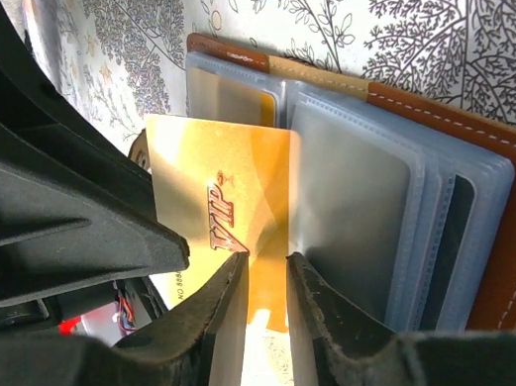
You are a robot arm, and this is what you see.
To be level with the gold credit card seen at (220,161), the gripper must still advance 2.0 cm.
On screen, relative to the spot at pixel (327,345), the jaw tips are higher.
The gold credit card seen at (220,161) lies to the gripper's left.
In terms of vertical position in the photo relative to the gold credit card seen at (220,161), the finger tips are further down.
